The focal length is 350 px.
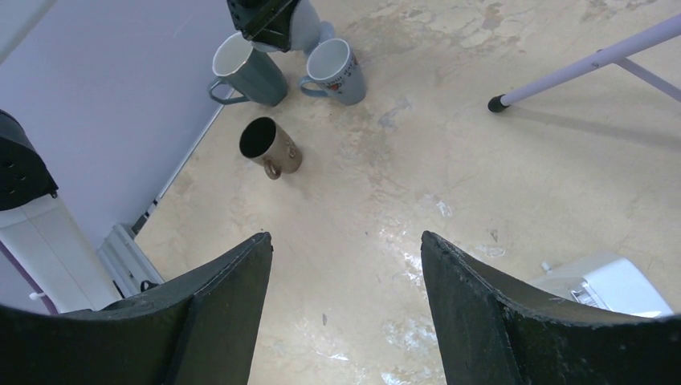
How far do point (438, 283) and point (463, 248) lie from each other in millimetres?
305

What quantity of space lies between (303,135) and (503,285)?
516 mm

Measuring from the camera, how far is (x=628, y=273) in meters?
0.179

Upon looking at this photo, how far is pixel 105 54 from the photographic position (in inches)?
22.28

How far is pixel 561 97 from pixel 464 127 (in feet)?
0.381

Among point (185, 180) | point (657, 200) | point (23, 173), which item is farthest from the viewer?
point (185, 180)

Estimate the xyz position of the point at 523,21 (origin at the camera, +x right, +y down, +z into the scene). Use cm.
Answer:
(24.2, -24.2, 47.3)

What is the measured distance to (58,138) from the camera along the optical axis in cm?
57.5

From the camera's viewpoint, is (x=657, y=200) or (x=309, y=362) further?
(x=309, y=362)

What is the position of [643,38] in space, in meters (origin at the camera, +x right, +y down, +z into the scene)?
(0.218, -0.117, 0.254)

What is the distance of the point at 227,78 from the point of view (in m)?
0.540

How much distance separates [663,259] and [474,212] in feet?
0.587

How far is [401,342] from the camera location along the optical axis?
0.406 meters

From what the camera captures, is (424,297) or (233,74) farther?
(233,74)

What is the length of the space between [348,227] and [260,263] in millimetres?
360

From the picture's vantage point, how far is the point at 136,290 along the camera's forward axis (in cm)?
62.4

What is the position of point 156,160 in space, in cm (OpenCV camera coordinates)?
(-39.0, -7.6, 70.8)

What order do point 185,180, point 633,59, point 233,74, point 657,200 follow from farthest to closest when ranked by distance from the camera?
point 185,180
point 233,74
point 633,59
point 657,200

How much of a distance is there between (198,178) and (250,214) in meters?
0.161

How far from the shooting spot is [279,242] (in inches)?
20.76

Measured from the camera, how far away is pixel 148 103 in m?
0.647

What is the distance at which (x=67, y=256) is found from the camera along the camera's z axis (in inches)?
14.41

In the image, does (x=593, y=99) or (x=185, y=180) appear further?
(x=185, y=180)
